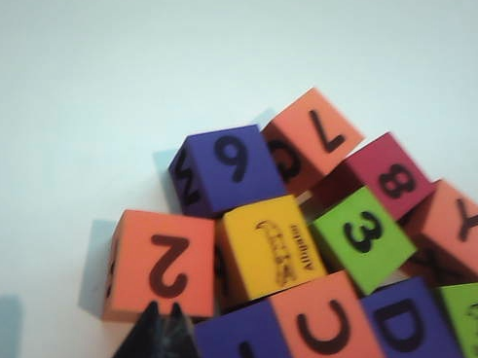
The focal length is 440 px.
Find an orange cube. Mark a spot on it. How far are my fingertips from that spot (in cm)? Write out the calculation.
Where the fingertips would meet: pixel (162, 320), depth ~ 9.5 cm
Orange cube: pixel (311, 137), depth ~ 29.6 cm
Ahead = object depth - fingertip depth = 29.6 - 9.5 = 20.1 cm
Right of the fingertips ~ 8.0 cm
Down from the fingertips ~ -4.2 cm
Total distance = sqrt(ahead**2 + right**2 + down**2) = sqrt(20.1**2 + 8.0**2 + (-4.2)**2) = 22.0 cm
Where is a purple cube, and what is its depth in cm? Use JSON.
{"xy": [222, 170], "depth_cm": 26.4}
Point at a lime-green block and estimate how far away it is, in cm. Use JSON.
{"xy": [358, 236], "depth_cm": 27.0}
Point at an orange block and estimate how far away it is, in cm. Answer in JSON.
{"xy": [319, 312], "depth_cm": 23.9}
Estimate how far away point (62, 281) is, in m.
0.26
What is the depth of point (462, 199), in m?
0.31
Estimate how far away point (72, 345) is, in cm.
24.2
